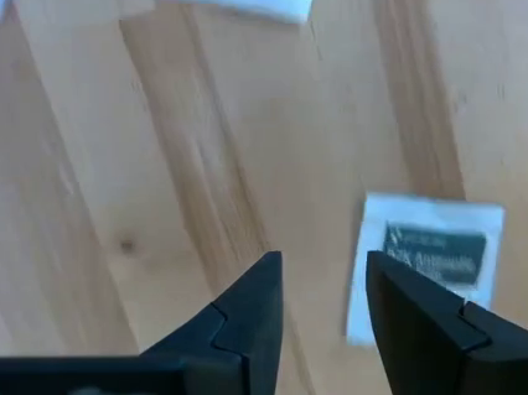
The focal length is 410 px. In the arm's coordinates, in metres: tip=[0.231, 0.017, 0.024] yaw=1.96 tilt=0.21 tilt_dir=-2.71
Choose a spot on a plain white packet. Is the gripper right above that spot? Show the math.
Plain white packet: pixel (400, 214)
Spot straight below the gripper: (326, 240)
Gap right in the picture ≈ 0.026 m
Gap up in the picture ≈ 0.009 m
Picture right, in the arm's axes = (cos(yaw), sin(yaw)) = (cos(1.96), sin(1.96)) = (-0.379, 0.925)
Picture up, in the arm's axes = (-sin(yaw), cos(yaw)) = (-0.925, -0.379)
Move = gap right × picture right + gap up × picture up = 0.026 × (-0.379, 0.925) + 0.009 × (-0.925, -0.379) = (-0.018, 0.021) m
Goal = tip + move = (0.231, 0.017) + (-0.018, 0.021) = (0.213, 0.038) m
Distance to move = √((-0.018)² + 0.021²) = 0.028 m
Lined up (within 0.02 m)? 0.028 ≥ 0.02, so no
